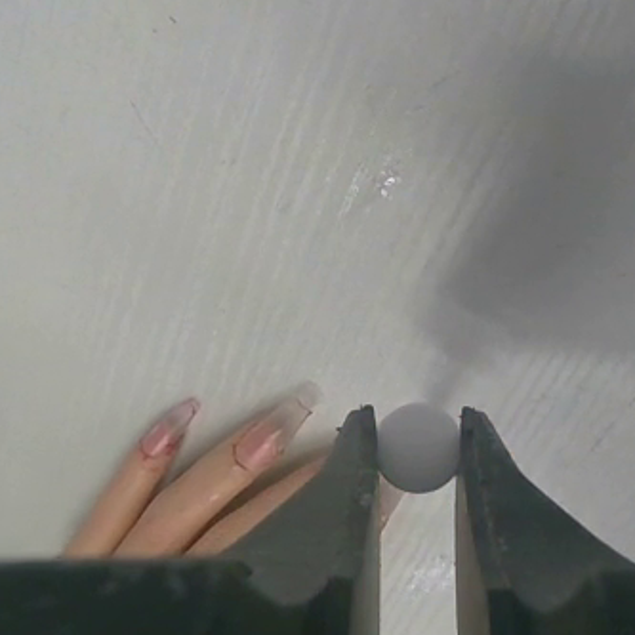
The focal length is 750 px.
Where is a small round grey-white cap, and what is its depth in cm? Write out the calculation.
Location: (416, 435)
Edge pixels: (418, 403), (418, 492)
Size in pixels = 492 - 403 = 89 px
Real size: about 1.6 cm
Distance from the camera = focal length * real size / size in pixels = 750 * 1.6 / 89 = 13.5 cm
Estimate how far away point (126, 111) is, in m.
0.166
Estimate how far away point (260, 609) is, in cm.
4.1
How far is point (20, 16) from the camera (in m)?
0.163
